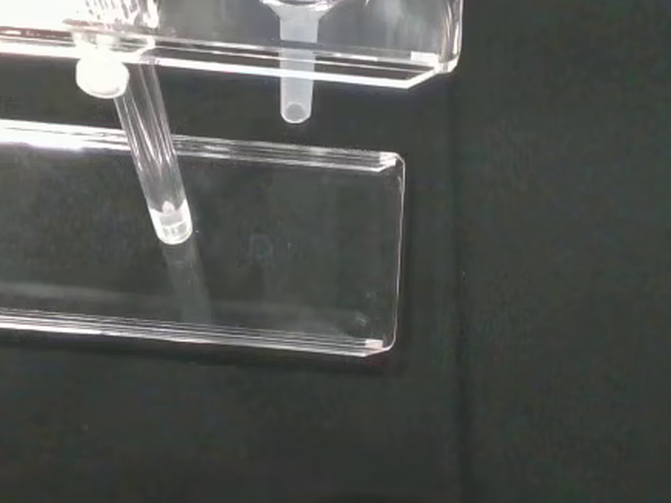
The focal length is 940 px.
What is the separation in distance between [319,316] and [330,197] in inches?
2.27

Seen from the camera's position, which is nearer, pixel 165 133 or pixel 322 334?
pixel 165 133

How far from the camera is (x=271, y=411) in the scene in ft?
1.24

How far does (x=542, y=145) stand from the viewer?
17.30 inches

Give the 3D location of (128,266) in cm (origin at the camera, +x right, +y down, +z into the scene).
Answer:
(-8.9, 0.7, 40.3)

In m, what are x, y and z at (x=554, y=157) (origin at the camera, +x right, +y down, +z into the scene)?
(0.102, -0.044, 0.437)

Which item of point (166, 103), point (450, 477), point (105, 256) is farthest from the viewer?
point (166, 103)

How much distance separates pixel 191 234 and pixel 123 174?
0.145ft

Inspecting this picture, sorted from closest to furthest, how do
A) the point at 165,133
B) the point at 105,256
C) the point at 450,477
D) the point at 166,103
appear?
1. the point at 165,133
2. the point at 450,477
3. the point at 105,256
4. the point at 166,103

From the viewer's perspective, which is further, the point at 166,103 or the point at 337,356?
the point at 166,103

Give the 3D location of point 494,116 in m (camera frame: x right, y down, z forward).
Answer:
(0.076, -0.064, 0.446)

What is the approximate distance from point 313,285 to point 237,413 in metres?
0.06

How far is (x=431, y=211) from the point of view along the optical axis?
42.2 centimetres

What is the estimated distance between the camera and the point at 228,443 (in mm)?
372

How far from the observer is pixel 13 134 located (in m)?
0.43

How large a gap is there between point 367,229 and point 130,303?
4.21 inches

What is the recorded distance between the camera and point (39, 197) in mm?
416

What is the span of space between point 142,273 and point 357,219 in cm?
9.7

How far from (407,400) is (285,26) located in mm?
193

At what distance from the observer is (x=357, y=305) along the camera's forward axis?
399 mm

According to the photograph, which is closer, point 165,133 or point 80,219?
point 165,133

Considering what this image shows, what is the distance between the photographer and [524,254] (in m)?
0.41

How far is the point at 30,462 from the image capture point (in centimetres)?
36.7
